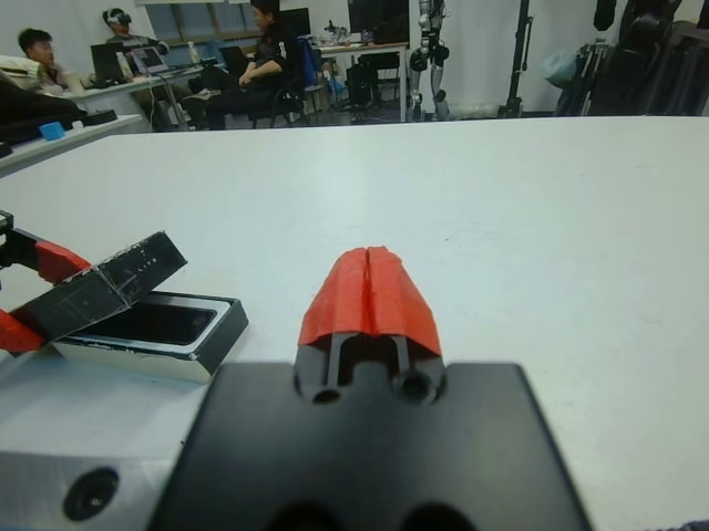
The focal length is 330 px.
distance from camera to the spot at (506, 210)? -> Roughly 31.5 cm from the viewpoint.
Can the camera see the lid right now? -> Yes.
